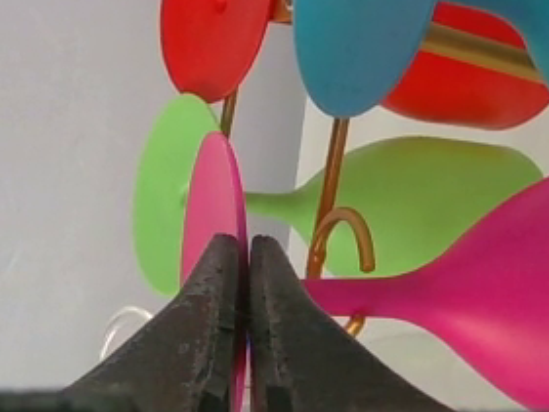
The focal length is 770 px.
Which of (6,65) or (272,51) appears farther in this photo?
(272,51)

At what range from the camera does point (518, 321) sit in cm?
18.0

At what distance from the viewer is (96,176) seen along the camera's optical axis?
76.5 centimetres

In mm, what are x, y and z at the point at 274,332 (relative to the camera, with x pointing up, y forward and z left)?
(-16, 95, 0)

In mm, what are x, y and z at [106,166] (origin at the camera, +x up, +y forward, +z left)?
(40, 770, 171)

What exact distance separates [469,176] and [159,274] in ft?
0.438

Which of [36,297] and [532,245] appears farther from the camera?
[36,297]

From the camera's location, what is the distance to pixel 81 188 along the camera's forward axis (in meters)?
0.758

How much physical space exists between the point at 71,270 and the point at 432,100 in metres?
0.526

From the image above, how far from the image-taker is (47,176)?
0.740 m

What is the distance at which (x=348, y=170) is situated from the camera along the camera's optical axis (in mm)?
317

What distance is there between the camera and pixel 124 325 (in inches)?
31.24

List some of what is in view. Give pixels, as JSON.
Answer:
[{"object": "curled hook", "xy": [364, 243]}]

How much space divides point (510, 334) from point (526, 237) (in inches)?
0.93

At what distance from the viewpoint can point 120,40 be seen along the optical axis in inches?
30.13

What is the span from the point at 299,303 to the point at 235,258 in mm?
24

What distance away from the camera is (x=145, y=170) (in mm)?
305

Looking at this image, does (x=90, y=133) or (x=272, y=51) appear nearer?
(x=90, y=133)
